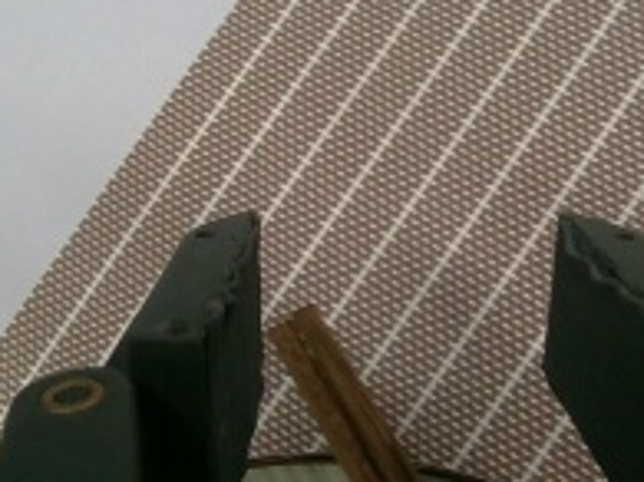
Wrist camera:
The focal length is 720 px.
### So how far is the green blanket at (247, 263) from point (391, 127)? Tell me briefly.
The camera can't see the green blanket from here.

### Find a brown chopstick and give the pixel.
(374, 470)

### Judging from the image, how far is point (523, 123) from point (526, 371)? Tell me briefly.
Roughly 5.3 cm in a straight line.

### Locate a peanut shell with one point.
There isn't a peanut shell in this view.

